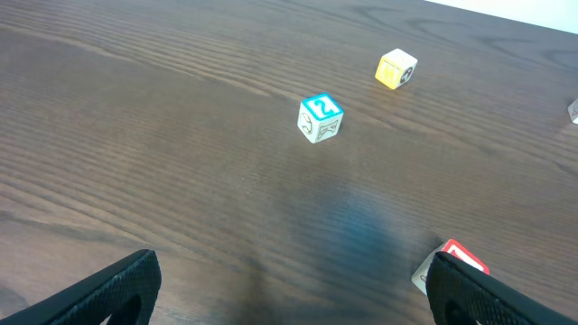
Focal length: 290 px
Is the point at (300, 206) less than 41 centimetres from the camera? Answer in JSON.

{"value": true}

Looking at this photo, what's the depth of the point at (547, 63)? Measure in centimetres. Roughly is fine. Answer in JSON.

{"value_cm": 42}

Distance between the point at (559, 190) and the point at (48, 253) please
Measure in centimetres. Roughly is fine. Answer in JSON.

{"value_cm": 43}

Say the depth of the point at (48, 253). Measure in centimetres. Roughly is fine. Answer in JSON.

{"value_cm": 20}

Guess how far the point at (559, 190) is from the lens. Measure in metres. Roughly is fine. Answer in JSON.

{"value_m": 0.28}

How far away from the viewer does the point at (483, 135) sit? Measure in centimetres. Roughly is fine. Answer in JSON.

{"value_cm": 31}

